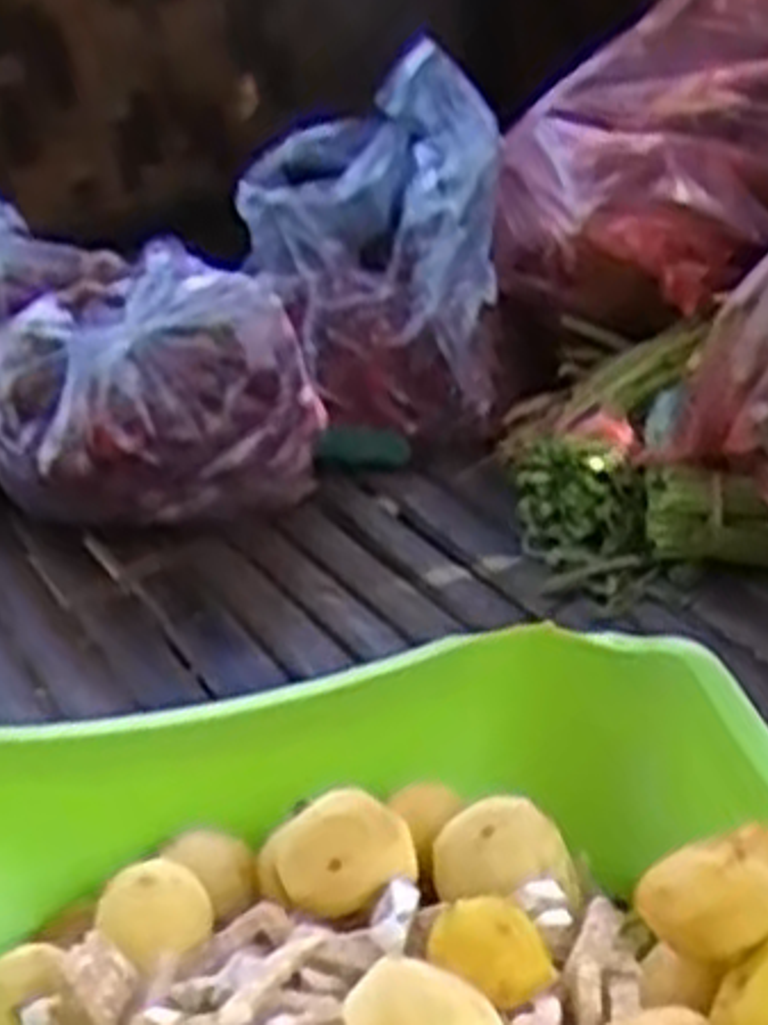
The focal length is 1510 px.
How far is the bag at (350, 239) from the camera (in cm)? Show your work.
Opposite edges: (427, 37), (427, 442)
Actual span ≈ 23.7 cm
Span in pixels = 442 − 37 = 405 px
Depth = focal length × actual span / span in pixels = 1510 × 23.7 / 405 = 88.4 cm
